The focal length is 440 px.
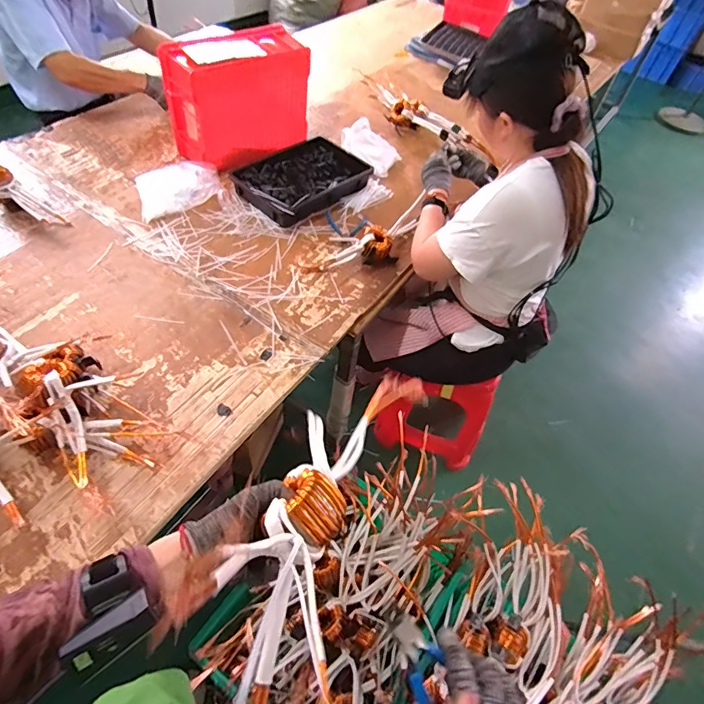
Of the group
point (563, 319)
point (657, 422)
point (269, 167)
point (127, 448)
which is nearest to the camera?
point (127, 448)

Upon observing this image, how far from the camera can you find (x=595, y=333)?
213.1cm

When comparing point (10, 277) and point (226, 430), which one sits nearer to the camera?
point (226, 430)

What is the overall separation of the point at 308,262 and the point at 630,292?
2.015 meters

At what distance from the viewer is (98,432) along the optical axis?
778mm

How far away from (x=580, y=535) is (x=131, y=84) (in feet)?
6.138

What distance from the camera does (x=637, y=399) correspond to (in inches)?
73.73

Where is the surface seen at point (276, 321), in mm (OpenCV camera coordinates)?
(-172, -70, 1016)

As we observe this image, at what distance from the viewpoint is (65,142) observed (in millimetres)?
1355

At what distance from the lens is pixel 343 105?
1.701 m

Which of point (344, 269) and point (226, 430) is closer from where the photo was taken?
point (226, 430)

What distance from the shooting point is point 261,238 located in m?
1.190

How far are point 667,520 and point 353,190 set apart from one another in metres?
1.598

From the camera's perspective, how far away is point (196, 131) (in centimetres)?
124.9

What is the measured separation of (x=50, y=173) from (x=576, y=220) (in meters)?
1.386

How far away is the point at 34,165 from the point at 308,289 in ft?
2.964

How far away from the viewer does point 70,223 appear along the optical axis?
115.3cm

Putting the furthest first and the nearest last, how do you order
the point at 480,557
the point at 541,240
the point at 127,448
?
the point at 480,557, the point at 541,240, the point at 127,448

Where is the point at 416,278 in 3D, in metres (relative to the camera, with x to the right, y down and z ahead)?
(0.200, -0.224, 1.362)

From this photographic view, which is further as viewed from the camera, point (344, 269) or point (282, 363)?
point (344, 269)

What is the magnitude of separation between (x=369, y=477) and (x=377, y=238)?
24.36 inches

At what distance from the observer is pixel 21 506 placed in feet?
2.396

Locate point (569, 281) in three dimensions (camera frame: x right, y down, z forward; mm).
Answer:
(1157, -375, 2337)
